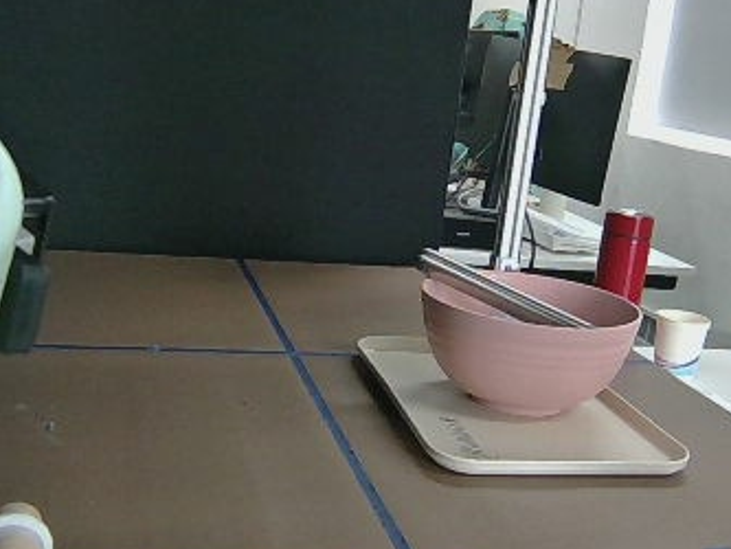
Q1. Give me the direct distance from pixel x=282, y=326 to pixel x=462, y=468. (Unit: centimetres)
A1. About 38.1 centimetres, straight-line.

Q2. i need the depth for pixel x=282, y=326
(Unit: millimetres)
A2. It's about 1098 millimetres away.

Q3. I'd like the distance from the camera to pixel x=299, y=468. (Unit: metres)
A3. Maybe 0.745 metres.

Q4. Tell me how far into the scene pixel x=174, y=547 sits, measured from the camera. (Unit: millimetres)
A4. Roughly 615 millimetres.

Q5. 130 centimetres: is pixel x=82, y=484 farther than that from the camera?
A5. No.

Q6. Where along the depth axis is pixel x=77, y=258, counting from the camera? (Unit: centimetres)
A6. Approximately 129.5 centimetres.

